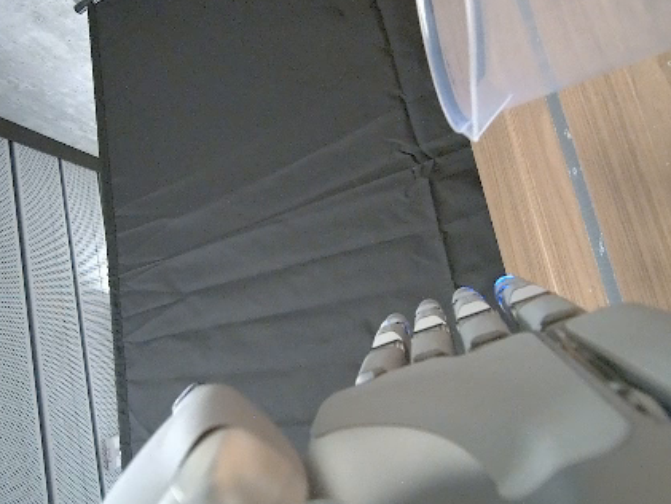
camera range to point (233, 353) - 65.2 centimeters
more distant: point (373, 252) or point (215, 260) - point (215, 260)
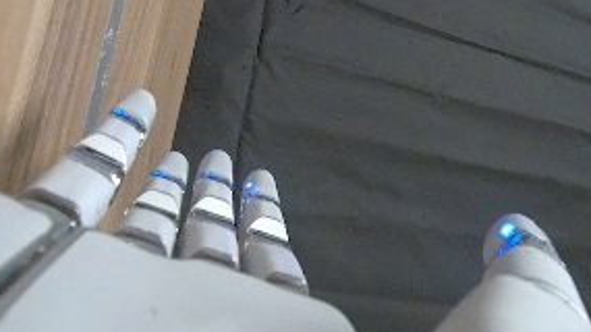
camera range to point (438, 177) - 67.9 centimeters
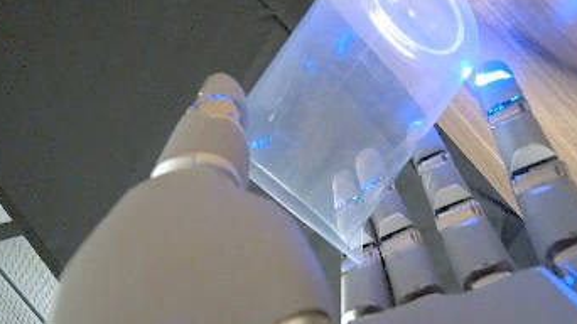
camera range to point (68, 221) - 77.3 centimeters
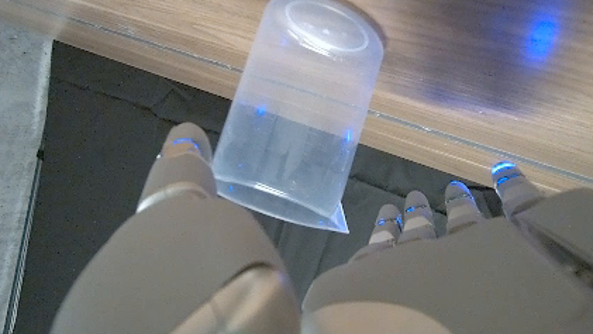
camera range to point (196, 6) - 18.6 centimeters
